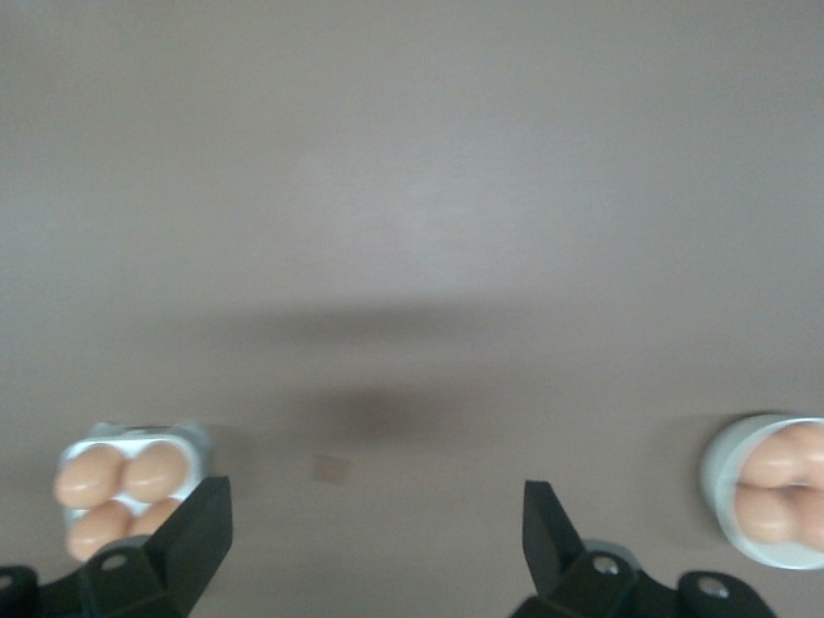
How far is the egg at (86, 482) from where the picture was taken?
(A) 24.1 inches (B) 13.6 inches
(B) 13.6 inches
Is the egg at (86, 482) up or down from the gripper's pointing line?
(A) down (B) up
(A) down
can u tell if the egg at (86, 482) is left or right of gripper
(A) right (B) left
(B) left
